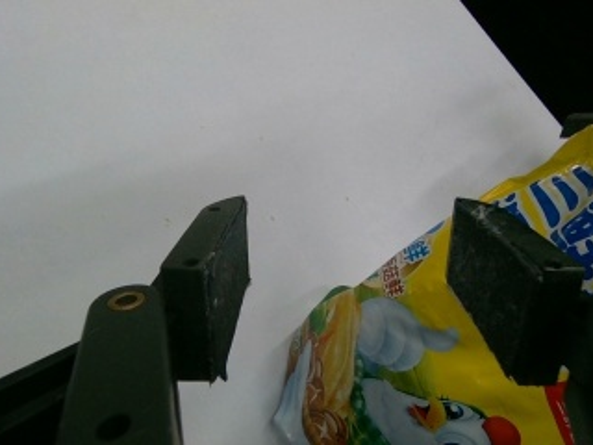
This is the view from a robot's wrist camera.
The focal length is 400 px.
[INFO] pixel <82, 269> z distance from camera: 0.19m
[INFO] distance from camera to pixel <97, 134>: 0.22m
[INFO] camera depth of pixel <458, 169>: 0.36m
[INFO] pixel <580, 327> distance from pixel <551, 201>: 0.08m
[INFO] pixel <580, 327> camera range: 0.07m
